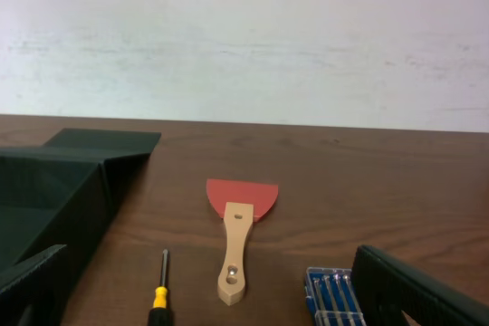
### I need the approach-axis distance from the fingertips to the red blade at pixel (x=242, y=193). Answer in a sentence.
Depth-wise, along the approach, the red blade at pixel (x=242, y=193) lies in front of the fingers by 25.8 cm.

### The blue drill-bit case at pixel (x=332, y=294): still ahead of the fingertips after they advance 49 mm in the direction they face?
yes

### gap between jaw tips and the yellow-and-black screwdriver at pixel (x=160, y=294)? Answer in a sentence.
The separation between the fingertips and the yellow-and-black screwdriver at pixel (x=160, y=294) measures 18.2 cm.

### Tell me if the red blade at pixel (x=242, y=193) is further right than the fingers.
yes

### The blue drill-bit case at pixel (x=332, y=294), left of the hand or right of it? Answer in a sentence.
Aligning the TCP with the blue drill-bit case at pixel (x=332, y=294) requires a shift to the right.

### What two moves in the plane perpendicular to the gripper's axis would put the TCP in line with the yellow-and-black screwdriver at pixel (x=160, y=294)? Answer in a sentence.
To center the yellow-and-black screwdriver at pixel (x=160, y=294) on the tool axis, the gripper moves 4.3 cm to the left and 13.8 cm down.

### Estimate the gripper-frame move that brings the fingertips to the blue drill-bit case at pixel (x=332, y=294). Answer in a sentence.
Using the gripper's own axes, the move from the fingertips to the blue drill-bit case at pixel (x=332, y=294) is 10.5 cm to the right, 13.8 cm down and 11.1 cm forward.

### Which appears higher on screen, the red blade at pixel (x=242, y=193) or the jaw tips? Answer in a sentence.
In the frame, the red blade at pixel (x=242, y=193) appears higher than the jaw tips.

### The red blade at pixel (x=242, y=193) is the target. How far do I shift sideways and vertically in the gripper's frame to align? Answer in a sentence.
In the gripper's own frame, pointing the fingers straight at the red blade at pixel (x=242, y=193) calls for a shift of 4.0 cm to the right and 12.4 cm down.

